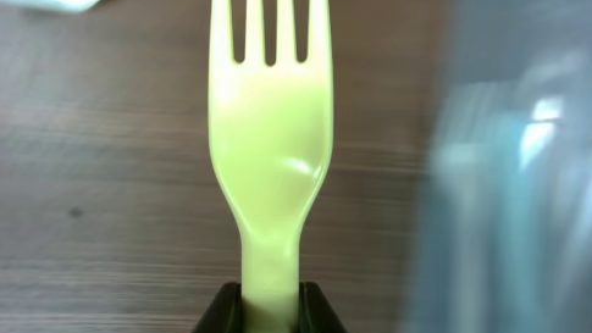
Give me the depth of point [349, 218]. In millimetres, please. The camera sees point [349, 218] at a depth of 201 mm.
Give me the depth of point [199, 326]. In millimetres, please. The camera sees point [199, 326] at a depth of 71 mm.
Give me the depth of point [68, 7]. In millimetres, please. The camera sees point [68, 7] at a depth of 174 mm.
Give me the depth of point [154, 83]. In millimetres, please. The camera sees point [154, 83] at a depth of 183 mm.
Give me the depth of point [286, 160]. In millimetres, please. The camera sees point [286, 160] at a depth of 93 mm.
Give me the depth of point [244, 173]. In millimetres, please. The camera sees point [244, 173] at a depth of 92 mm.
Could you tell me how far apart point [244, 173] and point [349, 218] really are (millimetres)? Point [349, 218] lies at a distance from point [244, 173] of about 118 mm.
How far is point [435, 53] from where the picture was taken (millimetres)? Point [435, 53] is at a depth of 201 mm.
